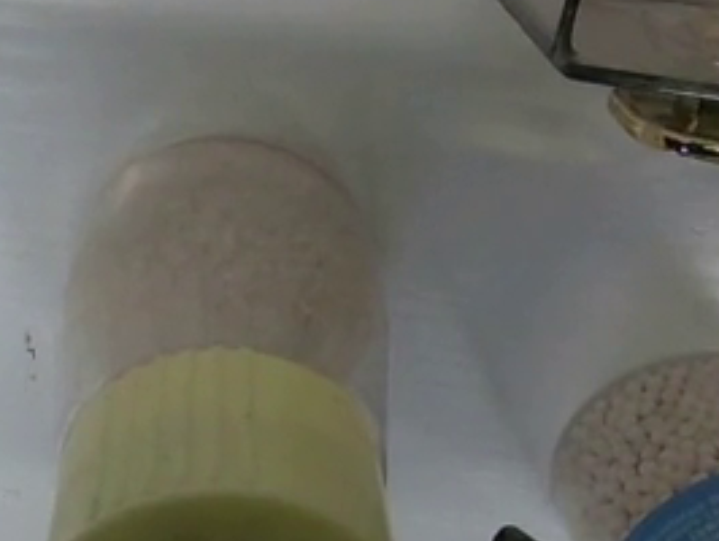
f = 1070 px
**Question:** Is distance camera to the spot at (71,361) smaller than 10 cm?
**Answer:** No

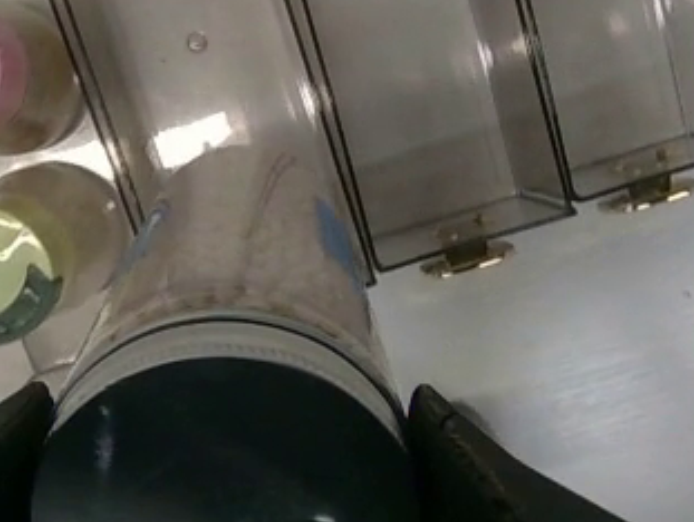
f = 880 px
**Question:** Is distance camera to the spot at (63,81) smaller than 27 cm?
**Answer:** No

